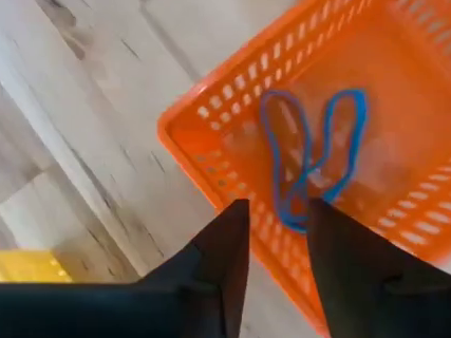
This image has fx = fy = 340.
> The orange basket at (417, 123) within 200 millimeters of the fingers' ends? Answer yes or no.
yes
